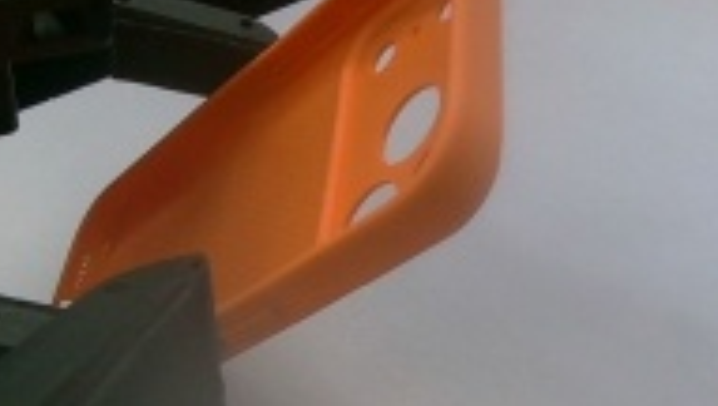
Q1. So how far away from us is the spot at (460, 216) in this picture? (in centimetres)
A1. I'd say 12.2 centimetres.

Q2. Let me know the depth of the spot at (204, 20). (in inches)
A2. That's 8.0 inches.

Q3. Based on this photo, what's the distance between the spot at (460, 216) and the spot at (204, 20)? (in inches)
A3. It comes to 4.1 inches.

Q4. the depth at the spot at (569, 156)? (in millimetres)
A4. 354 millimetres from the camera.

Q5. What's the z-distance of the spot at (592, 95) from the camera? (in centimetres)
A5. 39.1 centimetres.

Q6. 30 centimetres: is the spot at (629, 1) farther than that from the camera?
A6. Yep

